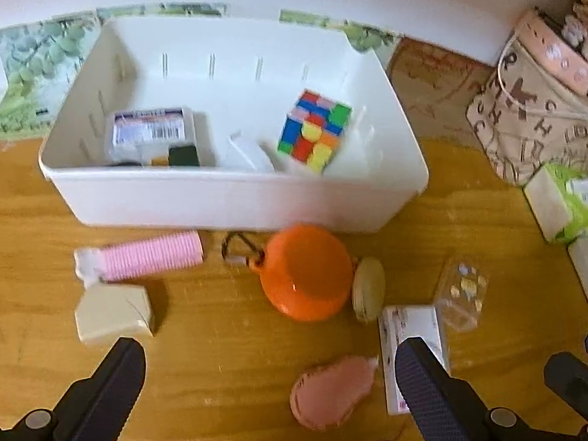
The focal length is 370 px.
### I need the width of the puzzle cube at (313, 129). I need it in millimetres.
54 millimetres

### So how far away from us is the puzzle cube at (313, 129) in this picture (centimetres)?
32.8 centimetres

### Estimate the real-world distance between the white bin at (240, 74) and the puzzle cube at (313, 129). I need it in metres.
0.159 metres

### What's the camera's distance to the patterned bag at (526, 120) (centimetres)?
35.7 centimetres

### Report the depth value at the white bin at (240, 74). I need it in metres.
0.422 metres

